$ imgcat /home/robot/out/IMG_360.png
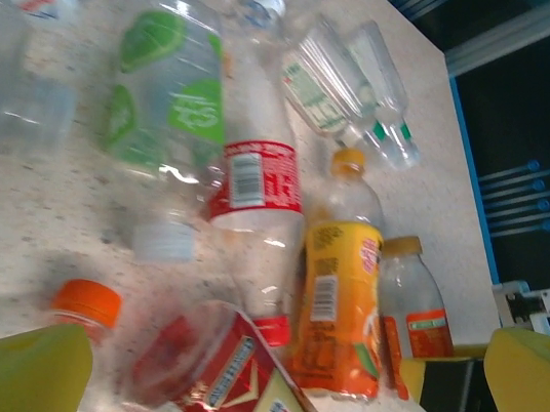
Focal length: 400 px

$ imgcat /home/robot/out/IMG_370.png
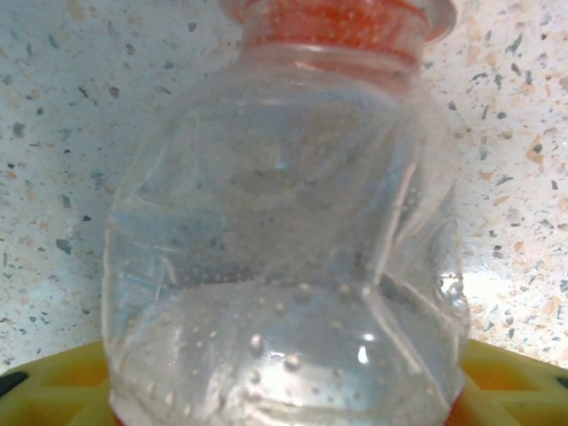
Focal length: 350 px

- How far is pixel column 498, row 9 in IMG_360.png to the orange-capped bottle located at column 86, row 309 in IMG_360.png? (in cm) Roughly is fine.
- roughly 81 cm
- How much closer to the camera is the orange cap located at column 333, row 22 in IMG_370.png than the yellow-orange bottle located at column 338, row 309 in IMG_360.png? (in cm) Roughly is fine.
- 22 cm
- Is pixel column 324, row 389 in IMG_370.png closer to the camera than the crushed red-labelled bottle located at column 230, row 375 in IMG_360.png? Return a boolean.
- true
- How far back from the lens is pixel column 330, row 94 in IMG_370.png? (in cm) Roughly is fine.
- roughly 7 cm
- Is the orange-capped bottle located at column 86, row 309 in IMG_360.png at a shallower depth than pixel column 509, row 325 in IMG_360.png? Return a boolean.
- true
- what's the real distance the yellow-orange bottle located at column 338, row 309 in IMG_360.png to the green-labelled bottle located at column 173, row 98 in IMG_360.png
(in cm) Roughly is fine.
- roughly 18 cm
